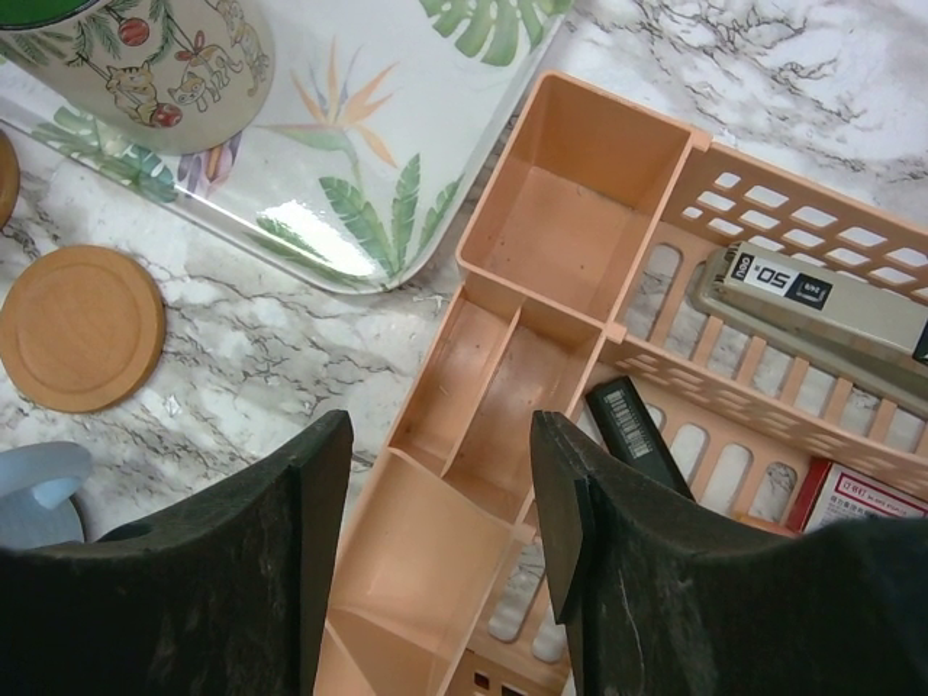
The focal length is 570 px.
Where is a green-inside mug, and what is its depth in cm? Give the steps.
Pixel: (176, 73)
Edge pixels: (35, 76), (271, 76)
Size in pixels = 271 − 35 = 236 px
Actual size ≈ 10.6 cm
Distance = focal length × actual size / size in pixels = 570 × 10.6 / 236 = 25.6 cm
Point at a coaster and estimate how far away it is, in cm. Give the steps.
Pixel: (81, 315)
Edge pixels: (82, 247), (82, 412)
Size in pixels = 412 − 247 = 165 px
Actual size ≈ 8.9 cm
Distance = focal length × actual size / size in pixels = 570 × 8.9 / 165 = 30.7 cm
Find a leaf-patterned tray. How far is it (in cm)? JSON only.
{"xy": [342, 184], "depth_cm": 30.3}
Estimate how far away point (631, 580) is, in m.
0.067
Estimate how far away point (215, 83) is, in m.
0.269
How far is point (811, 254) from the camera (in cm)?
25.6
